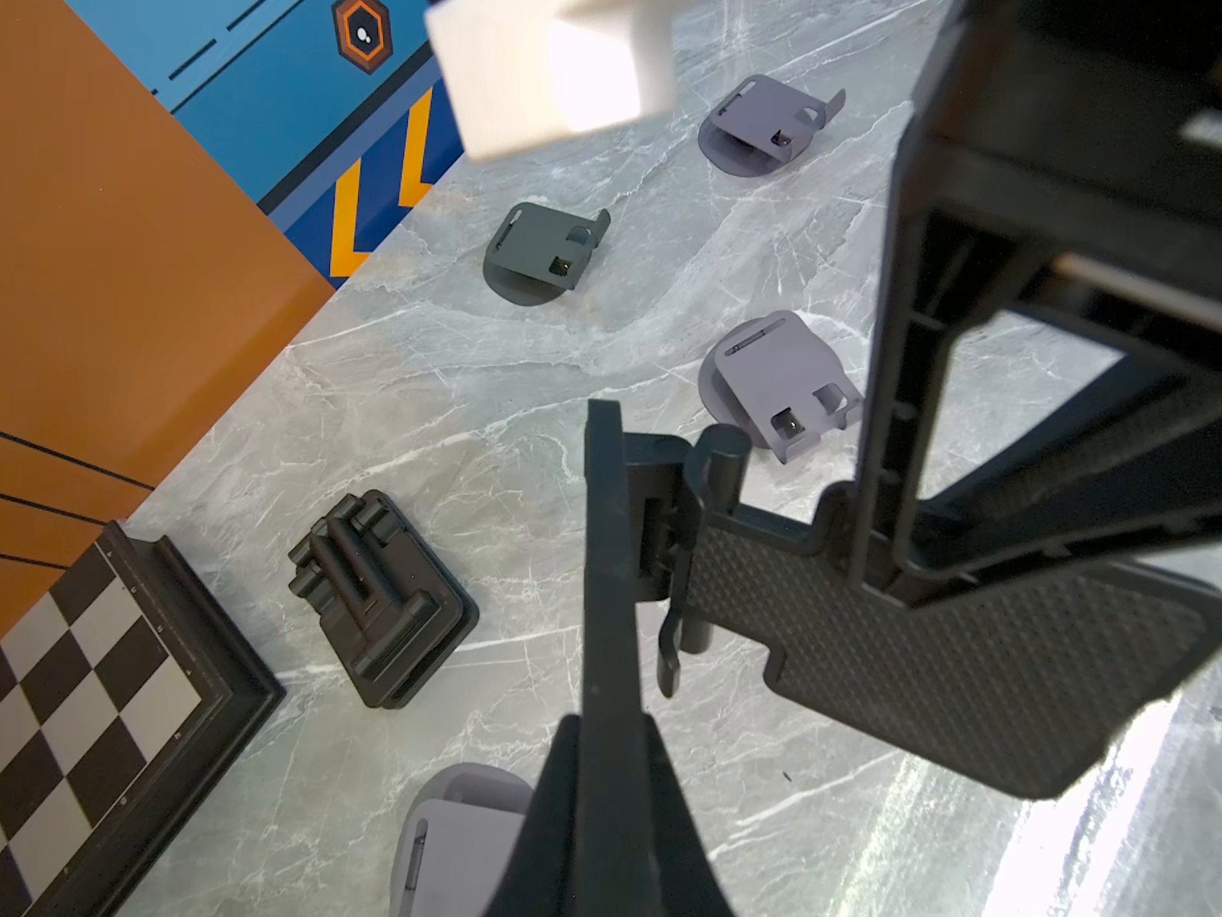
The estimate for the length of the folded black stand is 4.4 inches.
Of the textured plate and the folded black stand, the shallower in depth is the textured plate.
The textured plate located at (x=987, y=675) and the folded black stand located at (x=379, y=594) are 10.6 inches apart.
